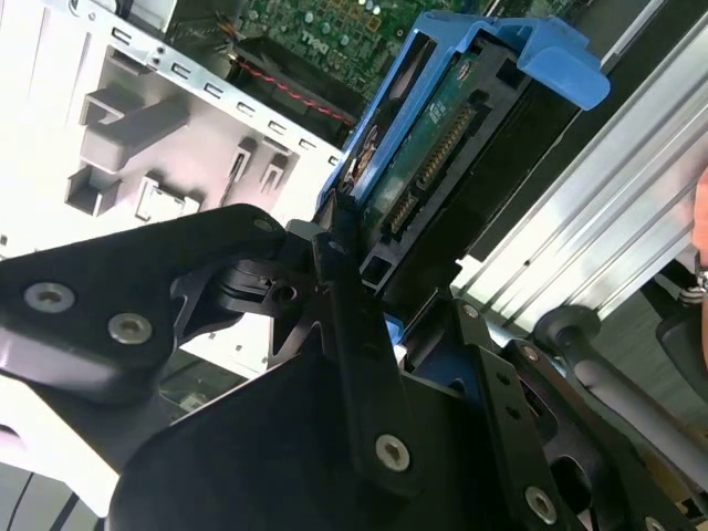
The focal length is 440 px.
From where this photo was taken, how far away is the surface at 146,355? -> 6cm.
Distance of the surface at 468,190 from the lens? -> 12cm.
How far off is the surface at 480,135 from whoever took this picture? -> 11cm.
